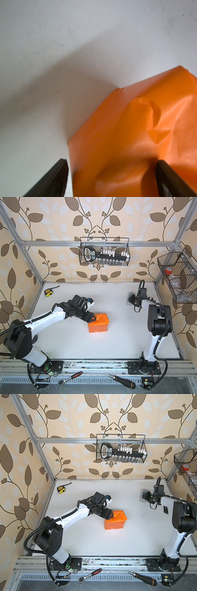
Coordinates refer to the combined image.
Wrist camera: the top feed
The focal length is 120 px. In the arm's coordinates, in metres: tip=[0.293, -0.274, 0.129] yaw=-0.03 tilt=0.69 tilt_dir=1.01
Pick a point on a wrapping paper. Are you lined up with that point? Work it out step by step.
Wrapping paper: pixel (163, 122)
Going straight down, the gripper lands at: (111, 166)
Error right in the image ≈ 0.036 m
Error up in the image ≈ 0.032 m
Image right, in the arm's axes = (cos(yaw), sin(yaw)) = (cos(-0.03), sin(-0.03)) = (1.000, -0.030)
Image up, in the arm's axes = (-sin(yaw), cos(yaw)) = (0.030, 1.000)
Move = error right · image right + error up · image up = 0.036 · (1.000, -0.030) + 0.032 · (0.030, 1.000) = (0.037, 0.031) m
New position = tip + move = (0.293, -0.274) + (0.037, 0.031) = (0.330, -0.243) m
Length of the move = √(0.037² + 0.031²) = 0.048 m
Lined up (within 0.02 m)? 0.048 ≥ 0.02, so no
